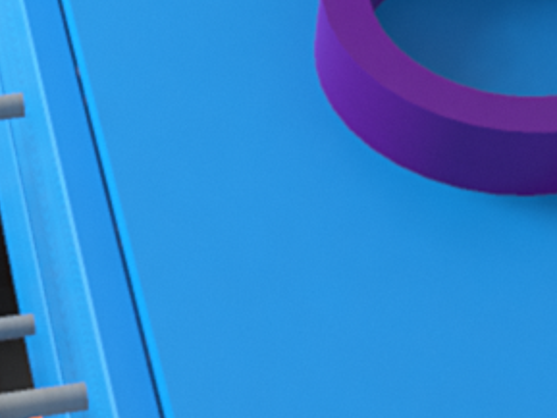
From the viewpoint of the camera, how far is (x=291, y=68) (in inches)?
20.74

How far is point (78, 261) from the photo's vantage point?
497 millimetres

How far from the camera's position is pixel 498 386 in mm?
459

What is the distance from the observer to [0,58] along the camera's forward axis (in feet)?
2.186

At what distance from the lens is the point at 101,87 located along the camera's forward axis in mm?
517
